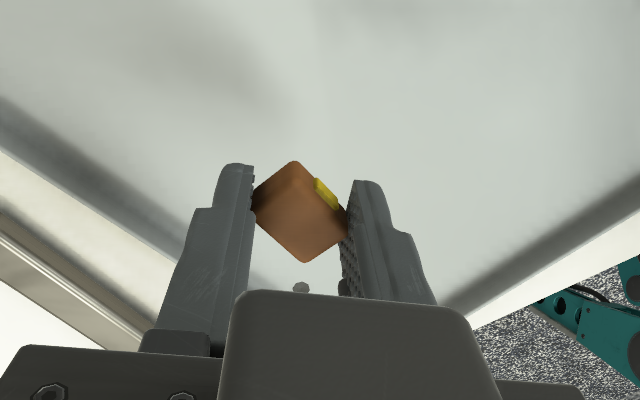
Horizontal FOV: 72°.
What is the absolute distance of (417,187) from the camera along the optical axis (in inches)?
10.62

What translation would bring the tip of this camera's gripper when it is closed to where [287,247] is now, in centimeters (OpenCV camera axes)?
(-0.3, 1.4, -1.0)

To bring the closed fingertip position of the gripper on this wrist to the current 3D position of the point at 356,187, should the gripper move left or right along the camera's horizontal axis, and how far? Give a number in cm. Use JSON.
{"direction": "right", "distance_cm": 2.0}

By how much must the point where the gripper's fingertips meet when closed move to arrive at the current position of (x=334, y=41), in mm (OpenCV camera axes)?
(15, -82, 63)

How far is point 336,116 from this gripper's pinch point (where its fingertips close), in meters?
0.098

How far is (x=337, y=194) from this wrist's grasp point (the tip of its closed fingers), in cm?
11.3

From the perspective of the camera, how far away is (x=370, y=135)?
0.249 m

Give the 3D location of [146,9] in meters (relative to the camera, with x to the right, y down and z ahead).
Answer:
(-0.083, -0.091, 0.209)

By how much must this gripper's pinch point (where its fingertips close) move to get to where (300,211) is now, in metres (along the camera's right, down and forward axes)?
(0.001, 0.002, -0.018)

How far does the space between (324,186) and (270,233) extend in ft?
0.078

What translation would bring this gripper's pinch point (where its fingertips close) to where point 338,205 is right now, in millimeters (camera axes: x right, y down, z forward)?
(14, 0, -11)

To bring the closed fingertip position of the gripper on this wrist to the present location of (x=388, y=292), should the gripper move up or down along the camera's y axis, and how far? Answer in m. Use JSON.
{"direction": "down", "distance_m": 0.021}

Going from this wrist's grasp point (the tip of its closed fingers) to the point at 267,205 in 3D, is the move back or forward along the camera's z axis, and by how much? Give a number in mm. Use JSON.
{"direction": "back", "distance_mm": 19}

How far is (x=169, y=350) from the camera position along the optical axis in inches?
3.14

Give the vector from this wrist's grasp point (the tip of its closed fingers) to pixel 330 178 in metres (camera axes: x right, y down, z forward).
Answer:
(0.014, -0.015, 0.105)

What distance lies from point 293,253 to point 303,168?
2.9 centimetres

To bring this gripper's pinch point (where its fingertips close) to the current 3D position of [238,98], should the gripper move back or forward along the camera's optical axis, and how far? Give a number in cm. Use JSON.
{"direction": "forward", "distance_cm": 7.6}

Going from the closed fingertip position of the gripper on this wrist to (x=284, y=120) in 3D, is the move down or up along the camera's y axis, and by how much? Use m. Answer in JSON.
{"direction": "up", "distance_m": 0.046}

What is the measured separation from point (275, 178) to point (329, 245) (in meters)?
0.029

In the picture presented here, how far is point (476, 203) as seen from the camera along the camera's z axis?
0.913 ft
